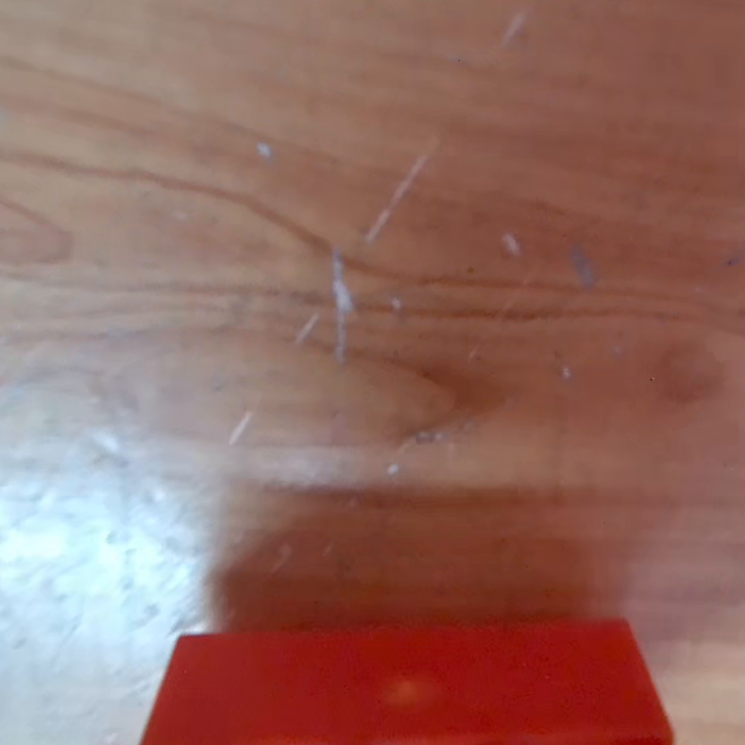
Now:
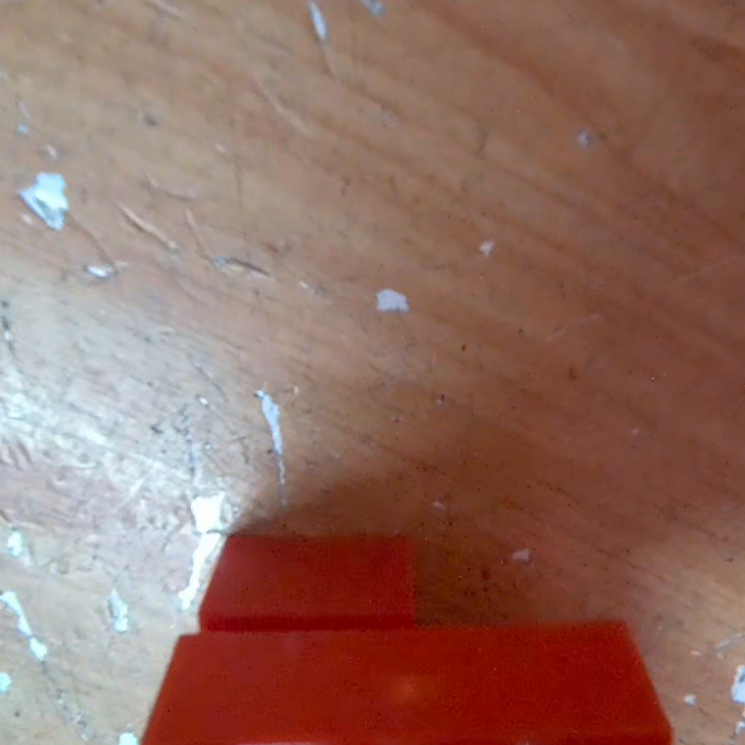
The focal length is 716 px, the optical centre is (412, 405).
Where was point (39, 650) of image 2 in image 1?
out of view
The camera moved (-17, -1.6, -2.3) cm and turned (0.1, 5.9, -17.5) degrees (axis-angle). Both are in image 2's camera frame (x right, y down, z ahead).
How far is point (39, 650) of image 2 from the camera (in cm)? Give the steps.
In image 1: out of view, so can't triangulate
Estimated depth ≈ 12.9 cm
